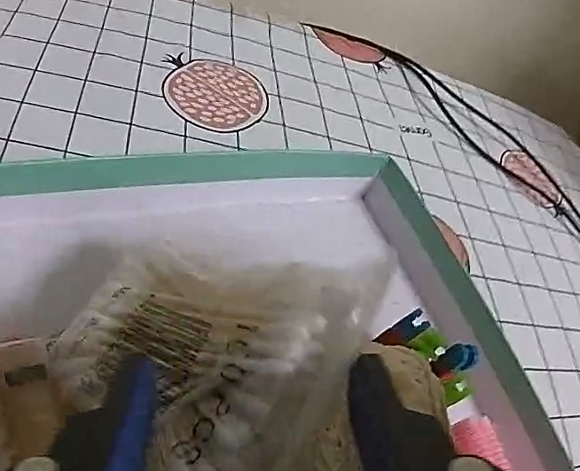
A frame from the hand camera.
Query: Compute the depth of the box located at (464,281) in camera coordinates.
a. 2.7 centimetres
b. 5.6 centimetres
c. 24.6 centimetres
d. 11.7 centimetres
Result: c
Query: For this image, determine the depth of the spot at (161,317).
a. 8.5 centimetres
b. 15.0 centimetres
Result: b
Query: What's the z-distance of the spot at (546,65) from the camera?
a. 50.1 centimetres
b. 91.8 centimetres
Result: a
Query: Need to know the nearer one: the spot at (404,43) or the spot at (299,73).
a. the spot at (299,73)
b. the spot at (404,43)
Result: a
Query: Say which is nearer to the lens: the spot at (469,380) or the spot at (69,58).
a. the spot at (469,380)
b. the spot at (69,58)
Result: a
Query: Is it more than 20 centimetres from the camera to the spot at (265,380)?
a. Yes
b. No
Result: b
